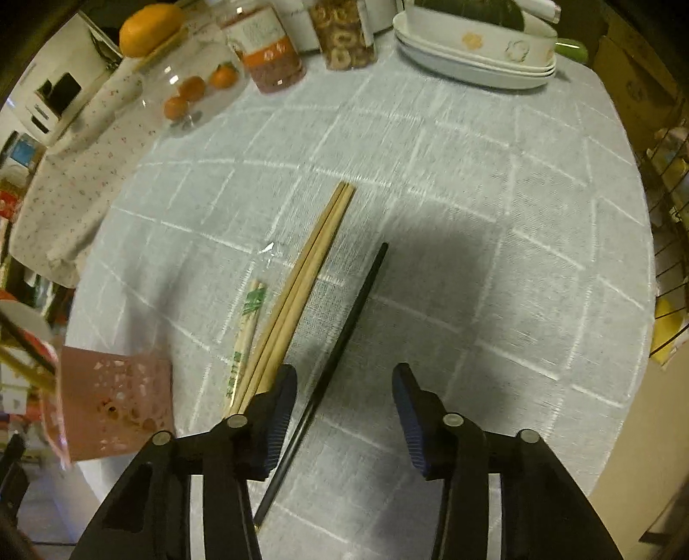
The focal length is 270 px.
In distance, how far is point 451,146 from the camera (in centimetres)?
15.2

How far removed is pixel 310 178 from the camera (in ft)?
0.558

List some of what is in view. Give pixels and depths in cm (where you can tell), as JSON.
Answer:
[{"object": "bench", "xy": [495, 181], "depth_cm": 14.0}, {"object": "pink holder", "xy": [114, 401]}]

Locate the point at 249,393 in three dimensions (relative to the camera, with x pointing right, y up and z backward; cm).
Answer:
(-5.6, -5.3, -14.2)

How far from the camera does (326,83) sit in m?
0.196

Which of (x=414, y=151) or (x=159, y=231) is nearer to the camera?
(x=414, y=151)

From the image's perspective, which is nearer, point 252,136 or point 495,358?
point 495,358

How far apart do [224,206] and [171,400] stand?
0.157 metres

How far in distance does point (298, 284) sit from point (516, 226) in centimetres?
13.7

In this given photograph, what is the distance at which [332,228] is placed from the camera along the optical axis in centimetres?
15.7

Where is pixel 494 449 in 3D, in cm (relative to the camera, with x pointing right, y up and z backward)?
(4.7, -4.7, -6.5)

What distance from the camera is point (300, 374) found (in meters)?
0.144

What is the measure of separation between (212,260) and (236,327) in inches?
2.21

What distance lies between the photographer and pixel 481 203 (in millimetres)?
140

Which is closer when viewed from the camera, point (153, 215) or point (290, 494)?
point (290, 494)

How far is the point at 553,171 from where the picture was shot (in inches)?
5.16

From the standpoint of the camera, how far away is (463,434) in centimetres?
6.9

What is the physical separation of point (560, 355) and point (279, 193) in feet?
0.689
